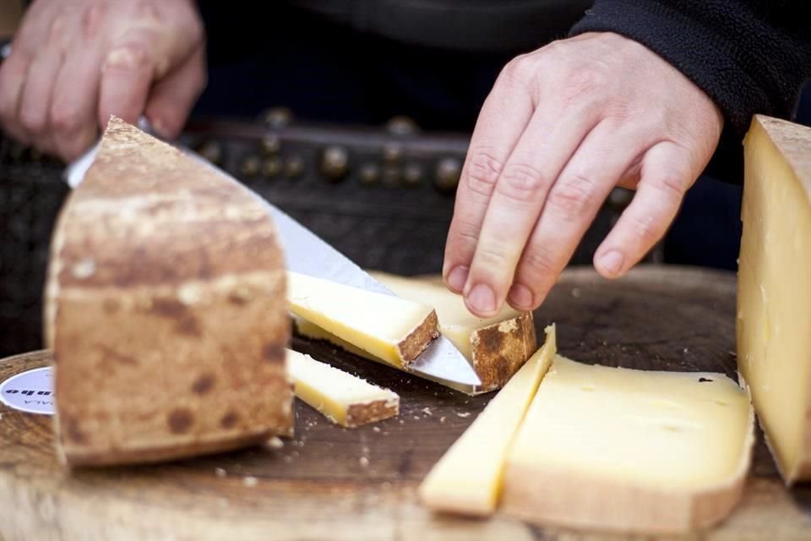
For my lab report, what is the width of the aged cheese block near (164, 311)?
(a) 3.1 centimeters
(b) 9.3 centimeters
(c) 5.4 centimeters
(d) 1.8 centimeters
b
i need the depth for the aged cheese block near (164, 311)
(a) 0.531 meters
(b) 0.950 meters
a
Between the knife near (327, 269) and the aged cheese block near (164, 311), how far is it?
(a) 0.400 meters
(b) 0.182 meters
b
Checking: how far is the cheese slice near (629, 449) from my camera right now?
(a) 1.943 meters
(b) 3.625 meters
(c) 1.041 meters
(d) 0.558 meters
d
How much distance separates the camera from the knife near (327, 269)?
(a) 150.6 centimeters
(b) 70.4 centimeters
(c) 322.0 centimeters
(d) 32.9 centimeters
b
